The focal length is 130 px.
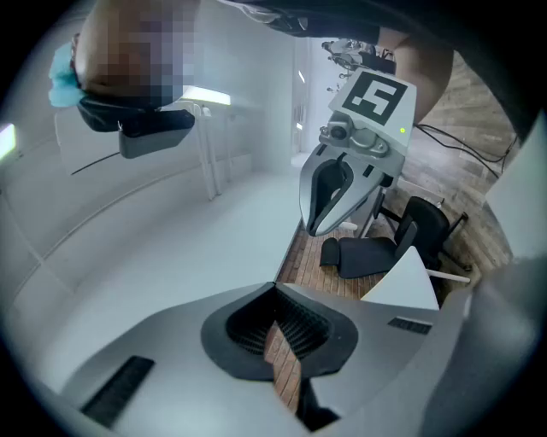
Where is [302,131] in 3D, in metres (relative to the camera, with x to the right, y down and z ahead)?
(0.877, -2.578, 3.243)

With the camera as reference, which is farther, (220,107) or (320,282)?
(220,107)

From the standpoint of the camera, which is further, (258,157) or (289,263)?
(258,157)

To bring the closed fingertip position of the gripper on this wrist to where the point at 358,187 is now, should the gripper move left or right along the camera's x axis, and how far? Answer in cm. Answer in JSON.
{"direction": "right", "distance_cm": 8.2}

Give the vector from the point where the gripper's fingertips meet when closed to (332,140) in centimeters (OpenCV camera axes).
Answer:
(6.0, -14.3, 1.4)

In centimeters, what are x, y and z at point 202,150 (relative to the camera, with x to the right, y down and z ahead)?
(-94.1, -94.1, 149.9)

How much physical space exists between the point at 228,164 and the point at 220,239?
1762 mm

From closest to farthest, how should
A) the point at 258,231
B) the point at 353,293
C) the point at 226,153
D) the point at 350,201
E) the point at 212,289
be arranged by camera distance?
the point at 350,201 → the point at 212,289 → the point at 353,293 → the point at 258,231 → the point at 226,153

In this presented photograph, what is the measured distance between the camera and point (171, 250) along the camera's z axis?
98.6cm

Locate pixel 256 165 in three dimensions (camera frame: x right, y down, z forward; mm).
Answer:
(-384, -1419, 3166)

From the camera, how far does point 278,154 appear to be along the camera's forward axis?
115.85 inches

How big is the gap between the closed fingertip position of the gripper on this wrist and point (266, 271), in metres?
0.85

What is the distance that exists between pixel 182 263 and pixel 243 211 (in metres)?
0.91

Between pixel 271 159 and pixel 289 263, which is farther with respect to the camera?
pixel 271 159

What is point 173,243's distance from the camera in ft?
3.48

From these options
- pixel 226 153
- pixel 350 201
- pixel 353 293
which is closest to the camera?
pixel 350 201

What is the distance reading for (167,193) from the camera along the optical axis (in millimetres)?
1416

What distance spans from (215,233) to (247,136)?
2.54 m

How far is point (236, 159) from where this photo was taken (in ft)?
8.35

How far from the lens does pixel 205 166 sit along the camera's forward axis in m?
1.60

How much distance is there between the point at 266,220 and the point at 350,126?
4.387ft

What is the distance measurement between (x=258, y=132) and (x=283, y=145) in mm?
670

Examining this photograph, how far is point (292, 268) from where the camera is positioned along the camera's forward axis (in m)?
1.07

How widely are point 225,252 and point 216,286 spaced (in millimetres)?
313

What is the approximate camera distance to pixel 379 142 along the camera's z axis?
91 millimetres

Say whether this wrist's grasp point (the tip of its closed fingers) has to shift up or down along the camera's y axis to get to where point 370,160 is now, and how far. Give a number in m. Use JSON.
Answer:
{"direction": "up", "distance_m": 0.115}

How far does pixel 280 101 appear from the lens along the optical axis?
225.0 centimetres
